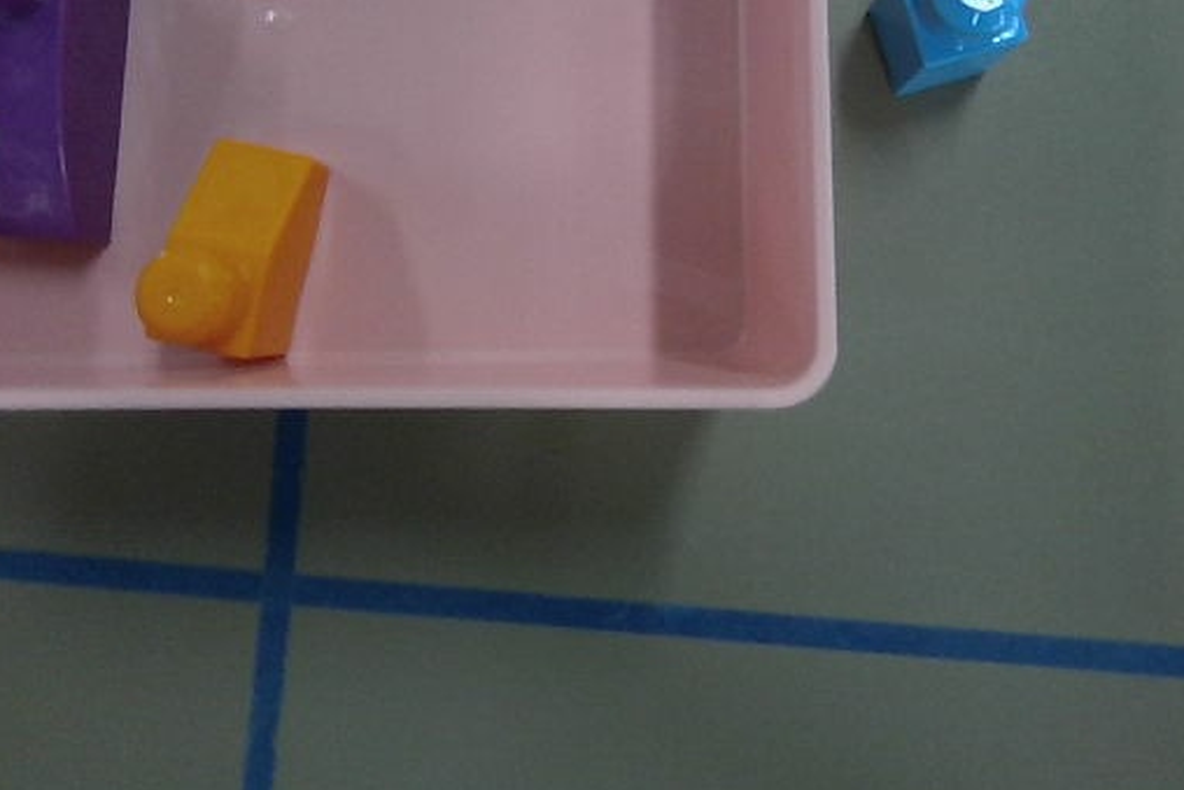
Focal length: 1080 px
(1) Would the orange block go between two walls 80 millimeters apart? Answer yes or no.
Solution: Yes.
